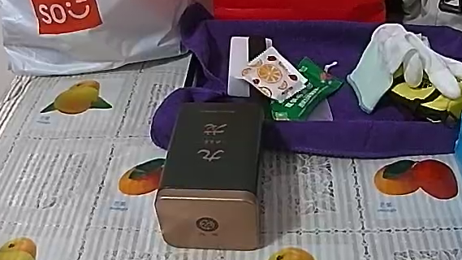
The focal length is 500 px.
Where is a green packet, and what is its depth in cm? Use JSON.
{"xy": [302, 98], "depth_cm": 53.7}
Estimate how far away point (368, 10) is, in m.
0.631
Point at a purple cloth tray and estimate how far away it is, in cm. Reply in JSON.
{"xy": [218, 45], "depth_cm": 62.2}
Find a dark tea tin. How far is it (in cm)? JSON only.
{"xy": [212, 185], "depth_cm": 37.9}
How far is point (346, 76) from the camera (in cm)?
59.2
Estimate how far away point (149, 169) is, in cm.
47.6
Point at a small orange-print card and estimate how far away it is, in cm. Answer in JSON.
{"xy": [268, 77], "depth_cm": 53.3}
